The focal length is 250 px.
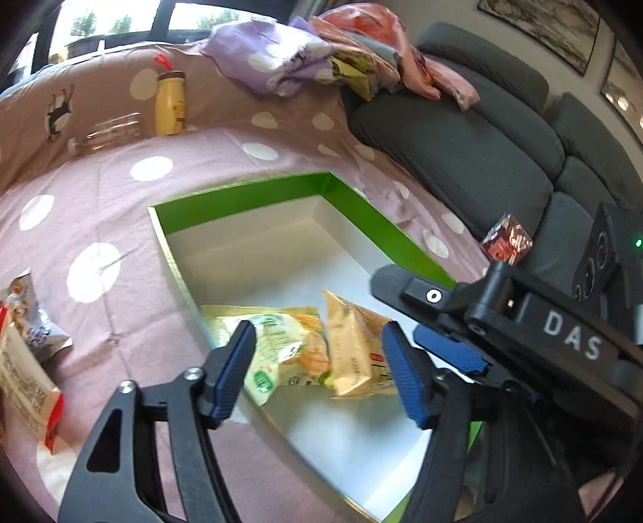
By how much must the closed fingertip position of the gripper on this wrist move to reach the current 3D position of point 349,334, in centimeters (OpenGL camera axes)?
(1.9, -1.4, -3.5)

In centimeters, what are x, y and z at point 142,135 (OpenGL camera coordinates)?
(-33.9, 24.1, -32.4)

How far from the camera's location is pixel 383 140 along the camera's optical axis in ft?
2.11

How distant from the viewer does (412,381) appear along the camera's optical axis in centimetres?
7.5

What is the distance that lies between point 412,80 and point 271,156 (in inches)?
20.10

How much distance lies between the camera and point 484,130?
54.1 cm

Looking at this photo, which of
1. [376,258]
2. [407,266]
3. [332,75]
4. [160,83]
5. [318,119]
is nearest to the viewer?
[407,266]

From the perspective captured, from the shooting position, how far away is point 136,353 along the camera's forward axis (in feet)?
0.45

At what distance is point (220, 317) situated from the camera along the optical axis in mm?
168

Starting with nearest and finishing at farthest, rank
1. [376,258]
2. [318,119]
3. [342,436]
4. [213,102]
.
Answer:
[342,436]
[376,258]
[213,102]
[318,119]

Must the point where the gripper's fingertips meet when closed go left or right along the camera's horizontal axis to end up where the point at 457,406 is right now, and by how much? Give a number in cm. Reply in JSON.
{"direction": "right", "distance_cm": 4.1}

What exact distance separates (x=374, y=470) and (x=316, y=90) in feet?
2.52

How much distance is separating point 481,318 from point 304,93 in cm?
68.4

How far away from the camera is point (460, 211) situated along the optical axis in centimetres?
57.6

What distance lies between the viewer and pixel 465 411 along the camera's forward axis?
0.05 metres

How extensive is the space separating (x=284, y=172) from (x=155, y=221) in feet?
0.88

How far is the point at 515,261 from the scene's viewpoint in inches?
18.12

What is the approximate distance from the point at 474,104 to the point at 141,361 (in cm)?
94.6

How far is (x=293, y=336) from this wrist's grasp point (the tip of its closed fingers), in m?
0.04

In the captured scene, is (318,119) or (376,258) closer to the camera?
(376,258)

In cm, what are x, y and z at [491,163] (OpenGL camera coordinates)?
(47.3, 28.1, -52.8)

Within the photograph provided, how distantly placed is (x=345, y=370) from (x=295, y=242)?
0.531 ft

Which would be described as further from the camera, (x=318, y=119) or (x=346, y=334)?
(x=318, y=119)

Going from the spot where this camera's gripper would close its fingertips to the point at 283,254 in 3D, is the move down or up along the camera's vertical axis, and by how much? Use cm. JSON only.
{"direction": "up", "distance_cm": 4.5}

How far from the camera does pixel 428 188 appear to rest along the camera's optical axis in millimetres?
615

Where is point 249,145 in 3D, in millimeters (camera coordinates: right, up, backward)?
(-135, 220, -407)

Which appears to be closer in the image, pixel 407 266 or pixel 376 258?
pixel 407 266
